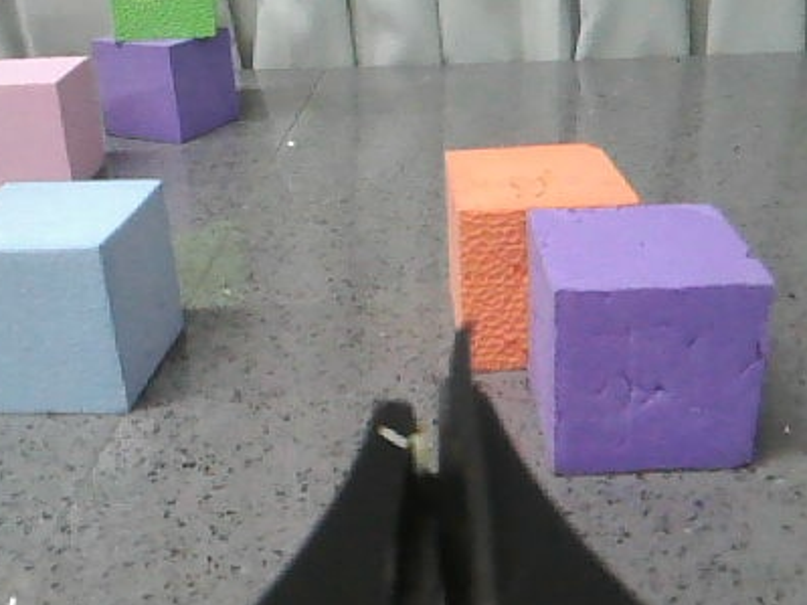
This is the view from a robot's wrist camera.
Input: Does the left side of the frame lie nearer to the pink cube at pixel <21, 118> than the right side does?
Output: yes
Input: Someone behind the camera is looking at the pink cube at pixel <21, 118>. Which way should they turn their head to see the purple cube at pixel <650, 294>, left or right?
Output: right
Input: In a depth image where larger numbers mean farther from the camera, which would have the larger value, the purple cube at pixel <650, 294> or the pink cube at pixel <21, 118>?
Output: the pink cube
Input: If an ultrasonic sensor beside the lens pinged both, which echo would return first: the purple cube at pixel <650, 294> or the pink cube at pixel <21, 118>?
Output: the purple cube
Input: Counting pixel columns from the left edge, does the purple cube at pixel <650, 294> come before the middle column?
Output: no
